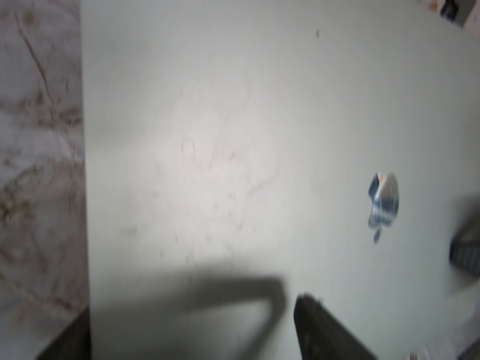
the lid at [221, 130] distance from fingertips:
7.0 centimetres.
